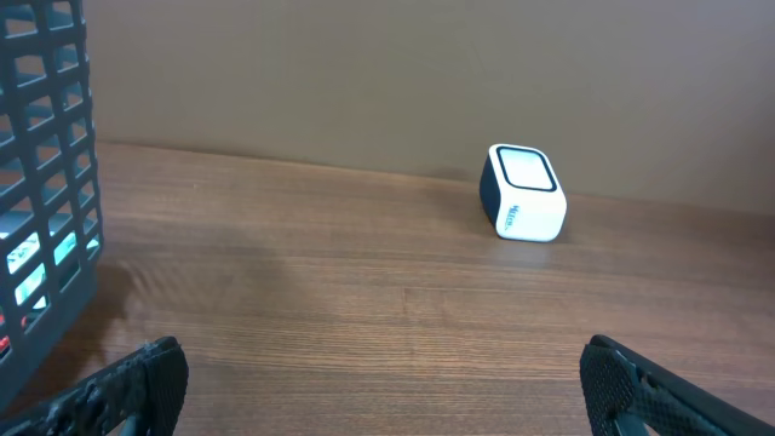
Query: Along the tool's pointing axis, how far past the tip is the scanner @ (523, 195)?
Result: 38.3 cm
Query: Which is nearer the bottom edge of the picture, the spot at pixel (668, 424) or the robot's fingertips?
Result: the spot at pixel (668, 424)
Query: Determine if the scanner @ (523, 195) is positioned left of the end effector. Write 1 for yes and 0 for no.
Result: 0
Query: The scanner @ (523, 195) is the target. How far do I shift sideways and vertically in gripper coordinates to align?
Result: right: 16.8 cm; down: 11.7 cm
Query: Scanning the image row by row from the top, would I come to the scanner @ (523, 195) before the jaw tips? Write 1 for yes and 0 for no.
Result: 1
